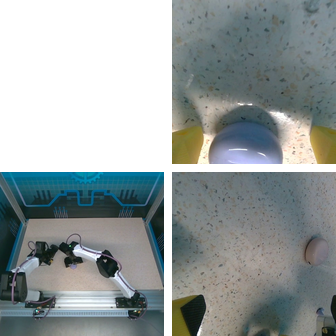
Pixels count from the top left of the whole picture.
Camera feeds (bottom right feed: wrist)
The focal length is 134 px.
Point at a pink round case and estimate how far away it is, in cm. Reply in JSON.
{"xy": [316, 251], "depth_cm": 21.2}
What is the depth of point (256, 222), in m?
0.15
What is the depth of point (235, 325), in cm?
17.1
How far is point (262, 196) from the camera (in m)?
0.15
